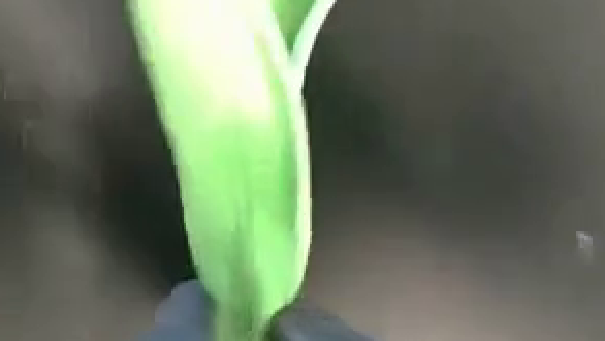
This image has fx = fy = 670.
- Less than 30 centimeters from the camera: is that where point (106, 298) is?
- Yes.
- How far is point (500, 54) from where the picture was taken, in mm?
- Approximately 114 millimeters.
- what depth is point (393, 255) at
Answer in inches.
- Approximately 4.7 inches.
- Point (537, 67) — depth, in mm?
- Approximately 115 millimeters.
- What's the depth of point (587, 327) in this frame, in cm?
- Approximately 12.9 centimeters.
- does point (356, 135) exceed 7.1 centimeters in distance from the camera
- Yes.
